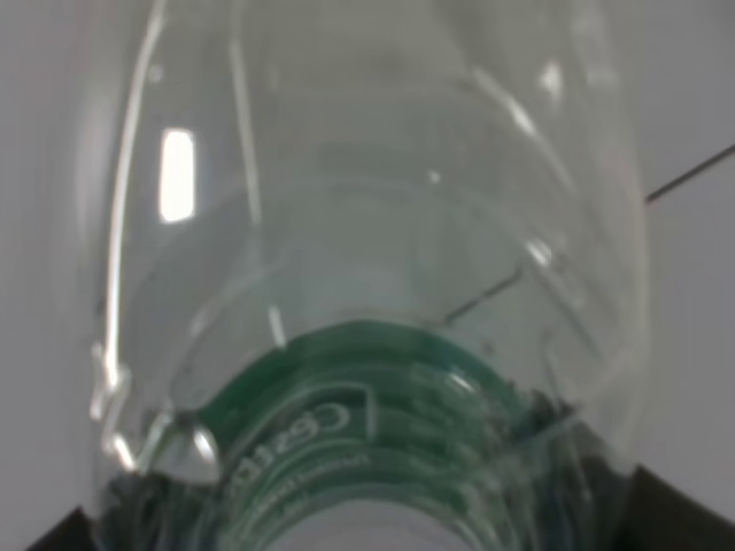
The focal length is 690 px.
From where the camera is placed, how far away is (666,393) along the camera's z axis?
408mm

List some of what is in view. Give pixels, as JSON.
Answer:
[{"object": "bottle", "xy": [368, 264]}]

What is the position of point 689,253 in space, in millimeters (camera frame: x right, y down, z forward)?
(174, -15, 388)

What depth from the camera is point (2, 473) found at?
1.151 feet

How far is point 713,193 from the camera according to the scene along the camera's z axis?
0.389 meters

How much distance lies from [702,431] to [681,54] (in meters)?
0.216

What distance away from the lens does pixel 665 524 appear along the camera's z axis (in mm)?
84

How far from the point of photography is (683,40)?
380 millimetres

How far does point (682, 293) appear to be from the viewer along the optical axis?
0.393 m

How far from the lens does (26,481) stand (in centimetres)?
35.4

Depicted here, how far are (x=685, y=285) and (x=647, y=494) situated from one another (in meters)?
0.332

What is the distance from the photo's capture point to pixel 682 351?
40.4 cm

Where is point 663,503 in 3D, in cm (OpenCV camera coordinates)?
(3.5, 2.7, 8.6)
